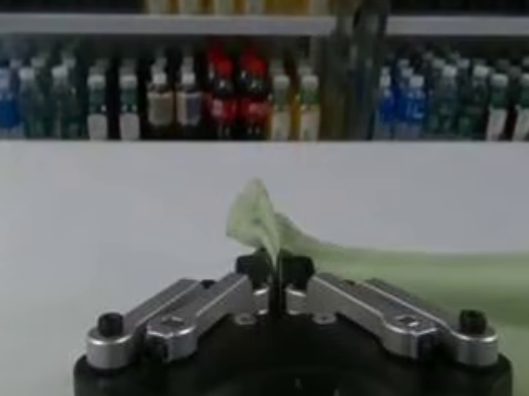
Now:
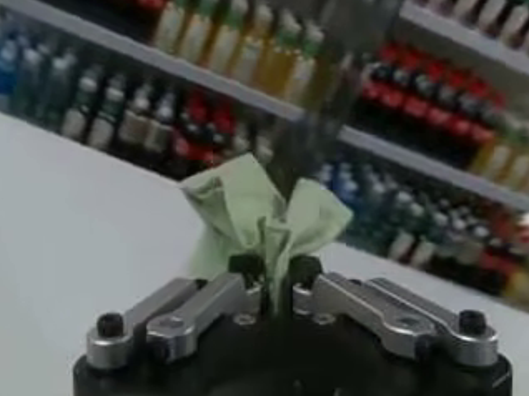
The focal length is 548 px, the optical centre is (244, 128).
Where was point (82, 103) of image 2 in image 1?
[99, 104]
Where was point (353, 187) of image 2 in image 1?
[419, 82]
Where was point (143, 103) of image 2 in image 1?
[162, 79]
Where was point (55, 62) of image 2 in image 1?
[54, 71]
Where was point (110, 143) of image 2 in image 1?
[140, 135]
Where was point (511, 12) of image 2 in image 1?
out of view
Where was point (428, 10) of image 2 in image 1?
out of view
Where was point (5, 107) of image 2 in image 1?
[25, 137]
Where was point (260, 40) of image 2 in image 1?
out of view
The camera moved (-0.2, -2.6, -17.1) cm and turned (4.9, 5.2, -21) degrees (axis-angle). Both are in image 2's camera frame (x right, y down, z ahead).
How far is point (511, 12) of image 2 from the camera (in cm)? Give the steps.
Match in image 1: out of view, so can't triangulate
Depth ≈ 141.5 cm
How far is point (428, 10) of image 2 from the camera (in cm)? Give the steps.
Match in image 1: out of view, so can't triangulate
Depth ≈ 136.0 cm
